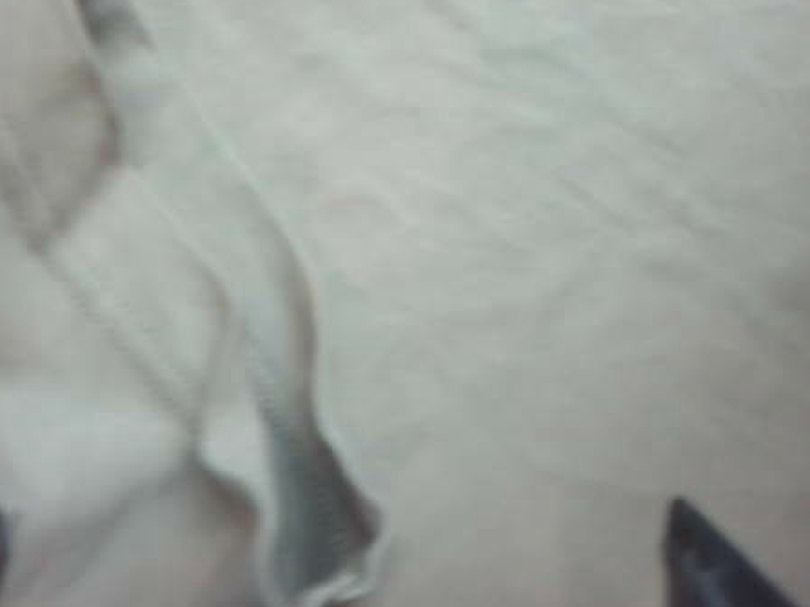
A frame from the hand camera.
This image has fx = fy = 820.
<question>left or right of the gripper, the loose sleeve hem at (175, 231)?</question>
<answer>left</answer>
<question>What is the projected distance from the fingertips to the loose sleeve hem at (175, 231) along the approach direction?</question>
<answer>around 83 millimeters</answer>
